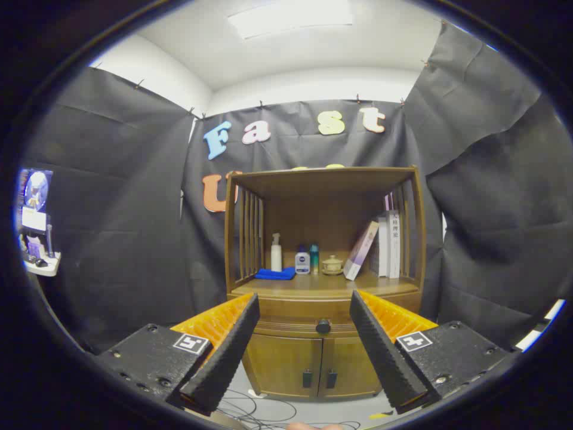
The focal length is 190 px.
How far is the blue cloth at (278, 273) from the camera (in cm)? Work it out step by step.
Real span ≈ 14.4 cm
Opposite edges: (256, 273), (294, 273)
Apparent span = 294 - 256 = 38 px
Depth = focal length × real span / apparent span = 190 × 14.4 / 38 = 72.0 cm
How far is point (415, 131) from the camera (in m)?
1.124
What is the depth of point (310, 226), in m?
0.842
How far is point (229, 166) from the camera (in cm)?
123.2
